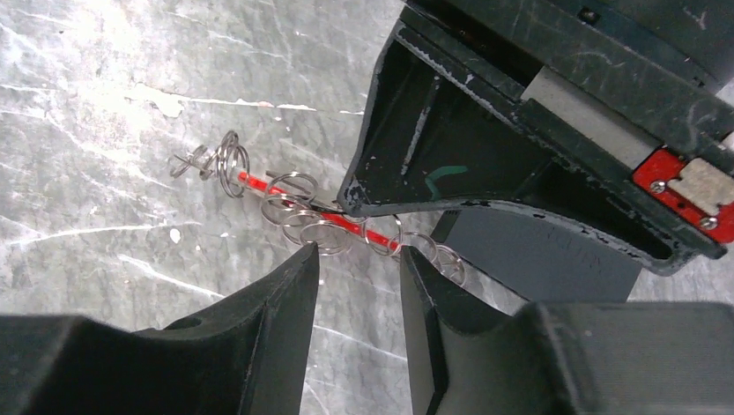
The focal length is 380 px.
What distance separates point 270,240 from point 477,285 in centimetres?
15.5

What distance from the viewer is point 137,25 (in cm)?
22.9

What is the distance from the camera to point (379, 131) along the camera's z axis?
0.145m

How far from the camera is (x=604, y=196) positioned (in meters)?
0.087

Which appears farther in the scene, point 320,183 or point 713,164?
point 320,183

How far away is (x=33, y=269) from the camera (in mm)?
218

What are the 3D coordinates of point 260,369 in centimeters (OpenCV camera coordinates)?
(-2.1, 3.2, 7.5)

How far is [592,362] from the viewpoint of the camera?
3.1 centimetres

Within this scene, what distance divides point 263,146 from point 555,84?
19.7cm

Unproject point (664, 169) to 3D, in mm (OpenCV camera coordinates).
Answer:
(58, -7, 72)

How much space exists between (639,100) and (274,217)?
0.695ft

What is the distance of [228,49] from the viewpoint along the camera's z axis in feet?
0.794

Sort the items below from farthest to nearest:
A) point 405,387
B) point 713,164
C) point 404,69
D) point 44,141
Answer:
point 405,387 → point 44,141 → point 404,69 → point 713,164

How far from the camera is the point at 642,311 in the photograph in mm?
34

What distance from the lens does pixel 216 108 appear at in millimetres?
241

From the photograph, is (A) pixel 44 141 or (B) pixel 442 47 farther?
(A) pixel 44 141

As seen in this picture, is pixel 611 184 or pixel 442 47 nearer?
pixel 611 184

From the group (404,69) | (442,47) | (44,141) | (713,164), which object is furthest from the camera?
(44,141)

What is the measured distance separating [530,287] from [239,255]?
0.201 metres

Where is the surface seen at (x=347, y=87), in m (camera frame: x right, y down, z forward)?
(-0.013, -0.082, 0.260)

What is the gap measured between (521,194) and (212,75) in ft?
0.683

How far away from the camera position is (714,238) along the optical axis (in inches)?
2.77

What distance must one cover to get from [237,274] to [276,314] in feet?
0.557
